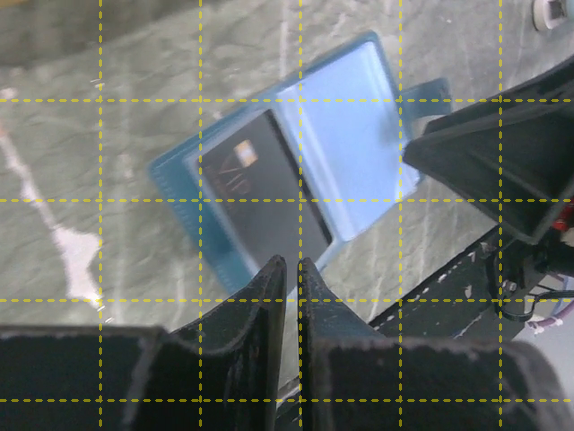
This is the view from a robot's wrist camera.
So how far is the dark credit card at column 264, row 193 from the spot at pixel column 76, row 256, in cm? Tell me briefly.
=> approx 8.8 centimetres
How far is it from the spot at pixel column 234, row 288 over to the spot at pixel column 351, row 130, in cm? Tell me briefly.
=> My estimate is 10.9 centimetres.
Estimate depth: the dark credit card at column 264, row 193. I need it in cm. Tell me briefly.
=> Close to 19.7 centimetres.
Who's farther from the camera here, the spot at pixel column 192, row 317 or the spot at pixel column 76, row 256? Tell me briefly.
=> I think the spot at pixel column 192, row 317.
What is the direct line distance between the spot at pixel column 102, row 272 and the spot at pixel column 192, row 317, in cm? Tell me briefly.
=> The distance is about 5.0 centimetres.
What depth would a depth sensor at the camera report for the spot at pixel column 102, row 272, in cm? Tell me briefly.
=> I'd say 17.5 centimetres.
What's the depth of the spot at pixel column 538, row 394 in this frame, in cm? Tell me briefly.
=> It's 2.9 centimetres away.
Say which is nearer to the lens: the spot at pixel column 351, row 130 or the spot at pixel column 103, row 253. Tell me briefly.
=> It looks like the spot at pixel column 103, row 253 is nearer.
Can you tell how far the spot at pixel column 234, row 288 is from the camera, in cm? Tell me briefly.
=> Roughly 20.0 centimetres from the viewpoint.
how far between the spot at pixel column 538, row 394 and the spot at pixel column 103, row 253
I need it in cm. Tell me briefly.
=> 17.6 centimetres or so.
